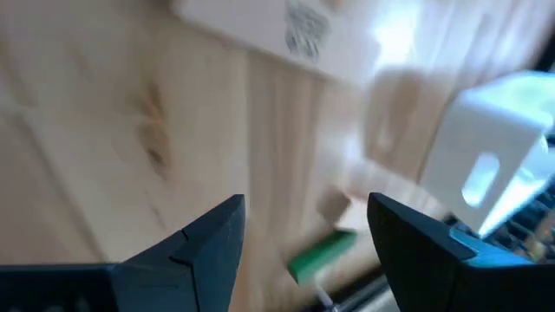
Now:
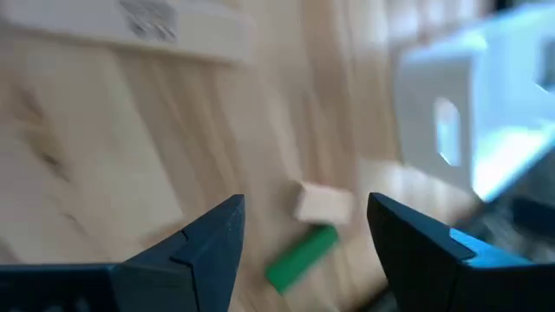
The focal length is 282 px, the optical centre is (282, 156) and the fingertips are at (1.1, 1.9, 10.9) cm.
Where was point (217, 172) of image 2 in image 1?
[289, 177]
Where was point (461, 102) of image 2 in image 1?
[508, 162]
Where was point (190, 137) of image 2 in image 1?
[281, 144]
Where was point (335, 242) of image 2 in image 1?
[352, 246]
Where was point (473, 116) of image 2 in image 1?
[513, 176]
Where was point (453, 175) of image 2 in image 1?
[465, 213]
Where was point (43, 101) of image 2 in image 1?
[168, 97]
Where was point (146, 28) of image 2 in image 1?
[299, 43]
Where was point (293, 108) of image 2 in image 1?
[367, 128]
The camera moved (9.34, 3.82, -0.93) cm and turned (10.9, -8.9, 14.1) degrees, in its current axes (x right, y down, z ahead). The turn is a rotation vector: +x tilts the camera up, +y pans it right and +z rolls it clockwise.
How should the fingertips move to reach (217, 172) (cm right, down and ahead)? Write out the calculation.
Same point in image 1: (289, 177)
Lens distortion: small
Corrected for the turn = (289, 177) rotated by (-10.9, 8.9, -14.1) degrees = (346, 225)
Disparity in x = 346 - 217 = 129 px
Pixels from centre = 346 - 282 = 64 px
Depth = (focal length * move right - pixels from centre * move ahead) / disparity = (282 * 9.34 - 64 * (-0.93)) / 129 = (2633.88 - (-59.52)) / 129 = 2693.4 / 129 = 20.9 cm
Right of the camera = (x - centre x) * depth / focal length = (217 - 282) * 20.9 / 282 = -4.8 cm
Down from the camera = (y - centre y) * depth / focal length = (172 - 156) * 20.9 / 282 = 1.2 cm
Offset = (right, down, depth) - fingertips = (-4.8, 1.2, 20.9) - (1.1, 1.9, 10.9) = (-5.9, -0.7, 10.0) cm
If I closed now, would that point be between the fingertips? no
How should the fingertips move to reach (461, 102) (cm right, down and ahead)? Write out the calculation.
Same point in image 1: (508, 162)
Lens distortion: small
Corrected for the turn = (508, 162) rotated by (-10.9, 8.9, -14.1) degrees = (592, 150)
Disparity in x = 592 - 461 = 131 px
Pixels from centre = 592 - 282 = 310 px
Depth = (focal length * move right - pixels from centre * move ahead) / disparity = (282 * 9.34 - 310 * (-0.93)) / 131 = (2633.88 - (-288.3)) / 131 = 2922.18 / 131 = 22.3 cm
Right of the camera: about 14.4 cm
Down from the camera: about -4.3 cm
Offset = (right, down, depth) - fingertips = (14.4, -4.3, 22.3) - (1.1, 1.9, 10.9) = (13.3, -6.2, 11.4) cm
If I closed now, would that point be between the fingertips? no
